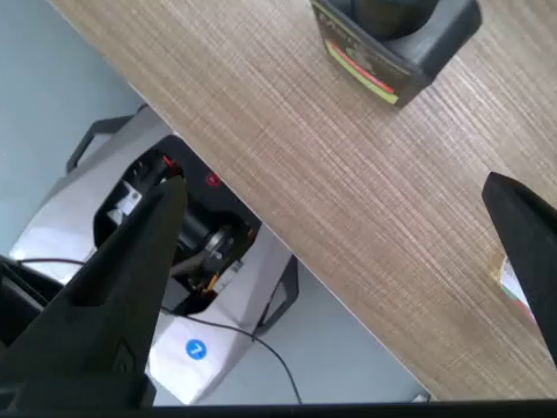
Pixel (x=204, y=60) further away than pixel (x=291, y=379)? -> No
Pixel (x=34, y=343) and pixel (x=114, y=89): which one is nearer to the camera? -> Pixel (x=34, y=343)
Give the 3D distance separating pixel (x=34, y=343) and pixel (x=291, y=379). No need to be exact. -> 45 inches
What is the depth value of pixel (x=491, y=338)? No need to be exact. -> 9 inches
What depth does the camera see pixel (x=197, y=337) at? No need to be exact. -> 34 inches
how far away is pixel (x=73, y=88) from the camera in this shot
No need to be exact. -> 43 inches
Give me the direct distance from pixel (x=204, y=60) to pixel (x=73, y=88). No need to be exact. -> 41 inches
